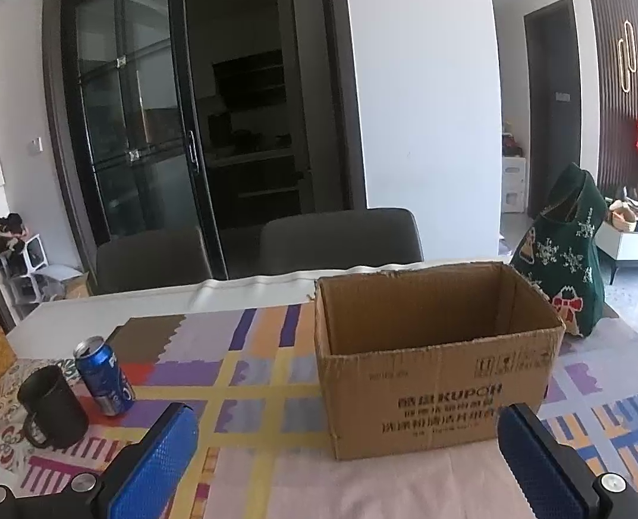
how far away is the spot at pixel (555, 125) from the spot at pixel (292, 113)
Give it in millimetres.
2582 millimetres.
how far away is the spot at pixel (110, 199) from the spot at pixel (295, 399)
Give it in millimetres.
1756 millimetres.
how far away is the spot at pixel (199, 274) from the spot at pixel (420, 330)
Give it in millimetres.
670 millimetres.
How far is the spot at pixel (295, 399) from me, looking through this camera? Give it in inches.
17.4 inches.
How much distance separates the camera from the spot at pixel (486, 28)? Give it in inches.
45.6 inches.
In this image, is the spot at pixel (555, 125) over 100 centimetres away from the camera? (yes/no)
Yes.
